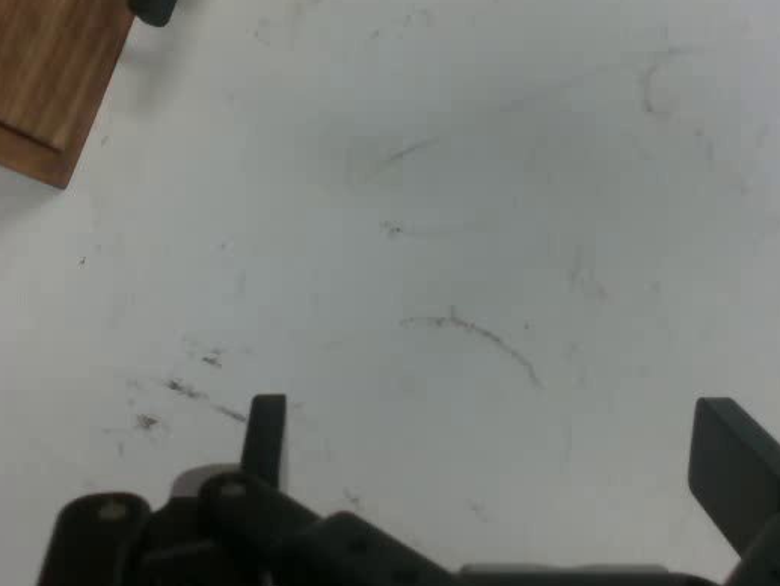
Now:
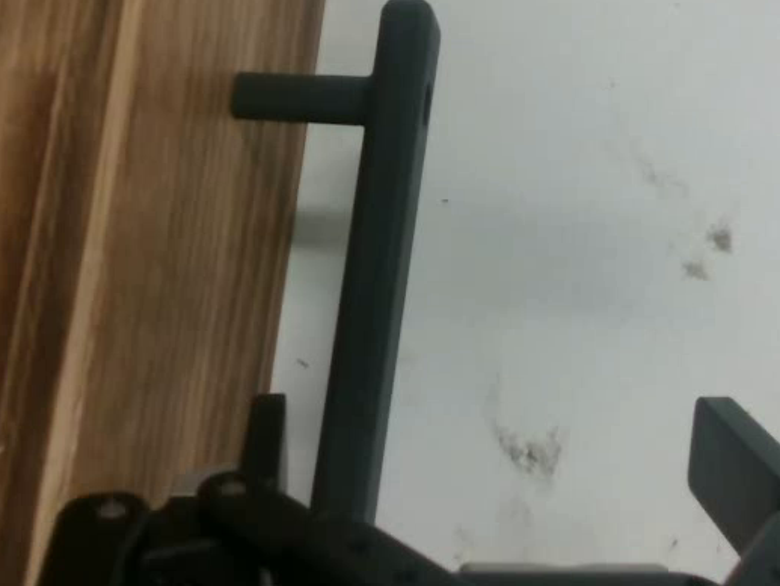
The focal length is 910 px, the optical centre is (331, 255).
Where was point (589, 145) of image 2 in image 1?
out of view
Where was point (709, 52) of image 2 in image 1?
out of view
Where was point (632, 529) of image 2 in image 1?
[358, 23]
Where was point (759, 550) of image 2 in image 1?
on the gripper
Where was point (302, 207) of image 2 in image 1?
out of view
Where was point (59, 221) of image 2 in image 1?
out of view
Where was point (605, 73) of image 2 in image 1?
out of view
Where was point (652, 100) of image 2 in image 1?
out of view
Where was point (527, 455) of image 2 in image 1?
out of view
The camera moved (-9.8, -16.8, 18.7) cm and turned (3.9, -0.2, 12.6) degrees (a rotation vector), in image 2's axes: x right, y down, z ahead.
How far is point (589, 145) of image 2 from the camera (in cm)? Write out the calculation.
Same point in image 1: out of view, so can't triangulate
Depth ≈ 29.8 cm
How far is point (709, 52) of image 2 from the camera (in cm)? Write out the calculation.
Same point in image 1: out of view, so can't triangulate
Depth ≈ 29.1 cm
